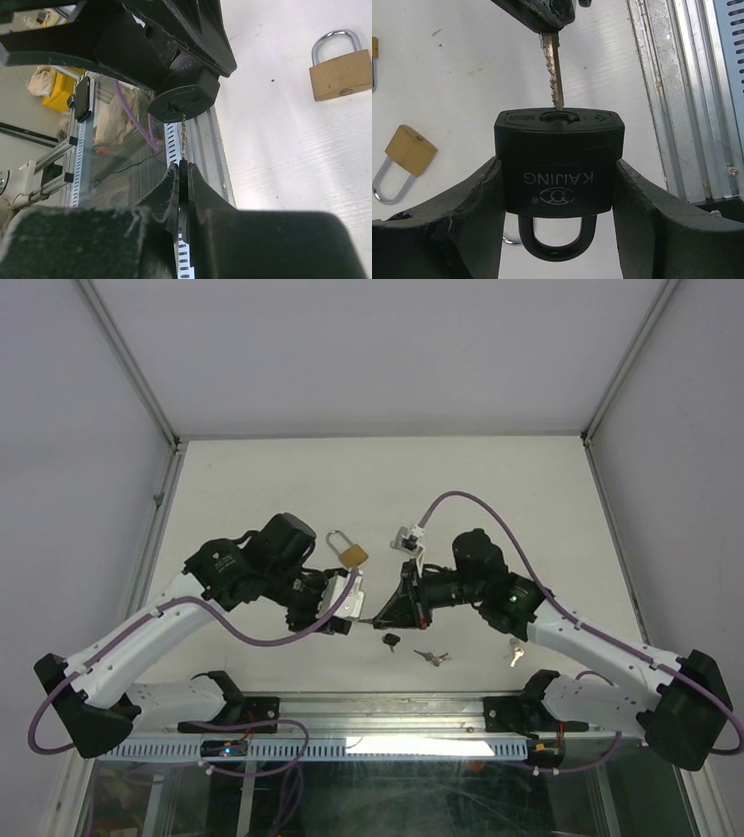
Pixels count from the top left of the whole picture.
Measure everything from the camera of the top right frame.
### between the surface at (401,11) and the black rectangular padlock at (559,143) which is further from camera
the surface at (401,11)

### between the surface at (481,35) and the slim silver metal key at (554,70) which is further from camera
the surface at (481,35)

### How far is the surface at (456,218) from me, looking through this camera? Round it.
7 centimetres

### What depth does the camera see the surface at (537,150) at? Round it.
12 centimetres

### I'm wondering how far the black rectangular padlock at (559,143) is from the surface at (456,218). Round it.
6 centimetres

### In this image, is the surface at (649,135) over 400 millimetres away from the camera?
no

